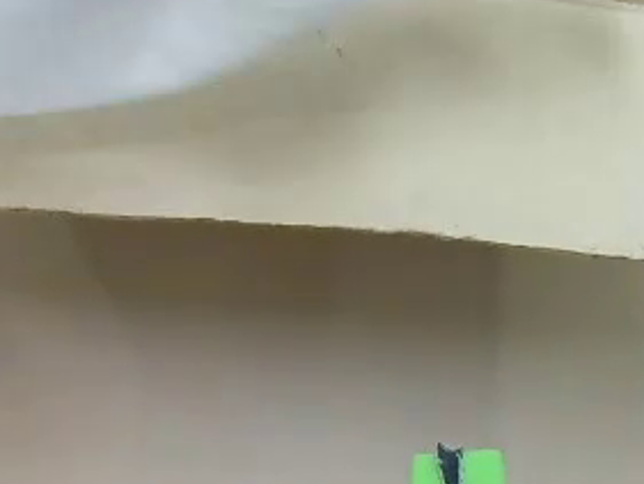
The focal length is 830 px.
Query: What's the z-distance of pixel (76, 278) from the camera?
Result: Roughly 38.2 cm
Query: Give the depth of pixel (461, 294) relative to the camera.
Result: Roughly 39.3 cm
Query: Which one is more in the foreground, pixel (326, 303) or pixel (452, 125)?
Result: Pixel (452, 125)
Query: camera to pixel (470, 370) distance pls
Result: Roughly 37.8 cm
